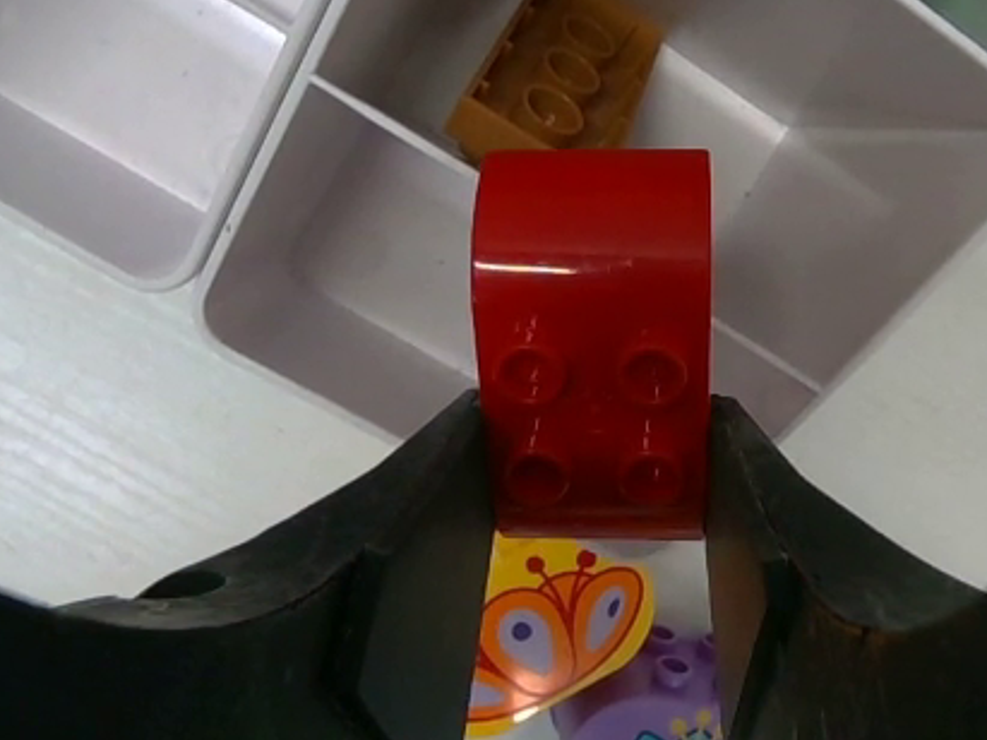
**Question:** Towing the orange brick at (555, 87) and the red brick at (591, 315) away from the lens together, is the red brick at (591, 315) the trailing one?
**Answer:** Yes.

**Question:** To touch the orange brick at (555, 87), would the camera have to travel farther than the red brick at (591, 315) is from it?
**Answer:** Yes.

